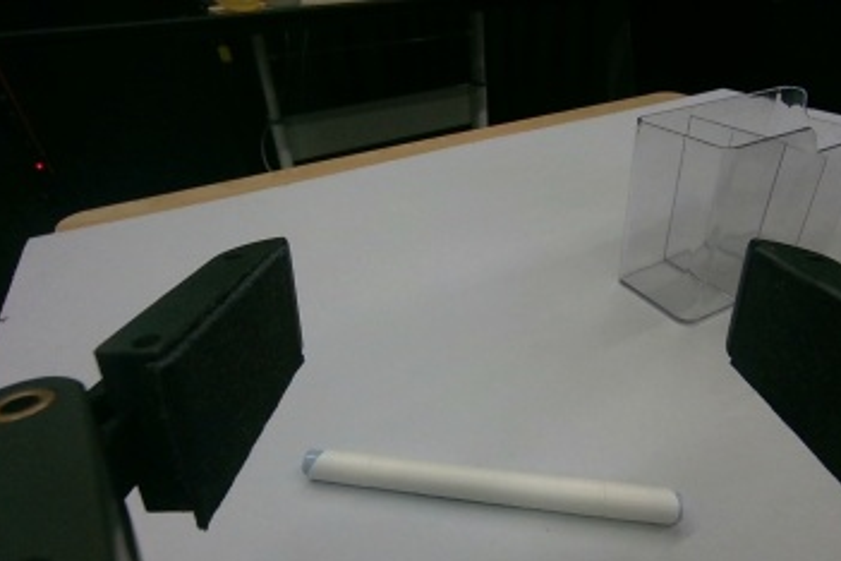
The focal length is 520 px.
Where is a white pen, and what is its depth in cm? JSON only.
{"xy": [612, 499], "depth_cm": 19.5}
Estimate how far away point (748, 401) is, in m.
0.247
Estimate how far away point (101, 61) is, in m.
1.586
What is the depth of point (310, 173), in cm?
56.8
